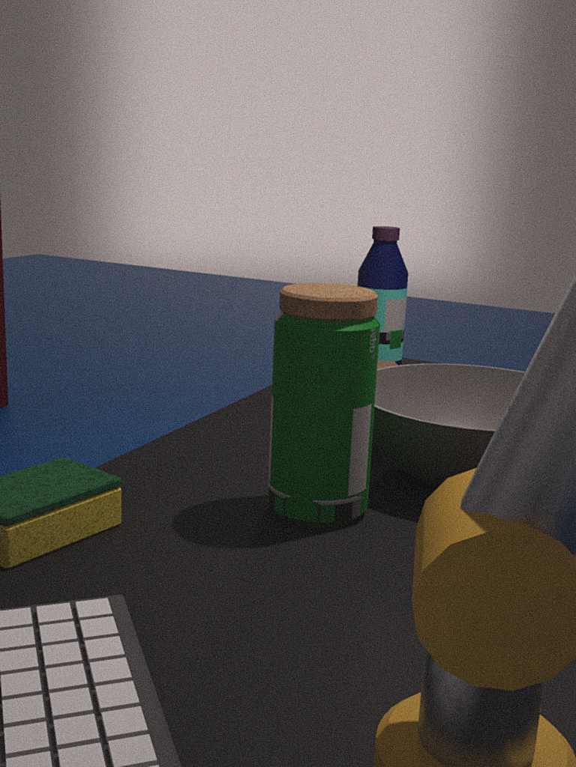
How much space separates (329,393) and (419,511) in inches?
4.84

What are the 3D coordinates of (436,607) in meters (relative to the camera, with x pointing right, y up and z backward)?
(0.048, -0.072, -0.291)

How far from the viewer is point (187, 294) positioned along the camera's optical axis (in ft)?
17.351

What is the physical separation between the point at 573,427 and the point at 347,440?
1.008ft

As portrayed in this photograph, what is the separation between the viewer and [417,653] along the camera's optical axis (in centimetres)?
45.4

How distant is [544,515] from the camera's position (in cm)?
28.7

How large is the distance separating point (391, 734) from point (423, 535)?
79 millimetres

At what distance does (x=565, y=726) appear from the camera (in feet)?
1.317

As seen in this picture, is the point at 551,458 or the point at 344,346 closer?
the point at 551,458

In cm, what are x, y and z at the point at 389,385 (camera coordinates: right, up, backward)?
(8.5, -0.2, -76.0)

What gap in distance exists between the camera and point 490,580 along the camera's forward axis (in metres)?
0.286

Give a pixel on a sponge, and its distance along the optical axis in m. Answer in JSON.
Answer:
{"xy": [54, 508], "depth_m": 0.539}

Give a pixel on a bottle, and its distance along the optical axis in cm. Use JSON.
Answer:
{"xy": [389, 289], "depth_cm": 98.3}

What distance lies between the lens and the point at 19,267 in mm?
6086

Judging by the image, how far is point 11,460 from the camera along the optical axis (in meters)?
2.499

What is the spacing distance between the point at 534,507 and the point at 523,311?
5124 mm

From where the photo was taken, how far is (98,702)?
37.8 cm

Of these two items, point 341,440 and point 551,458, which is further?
point 341,440

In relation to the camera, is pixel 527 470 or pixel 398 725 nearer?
pixel 527 470
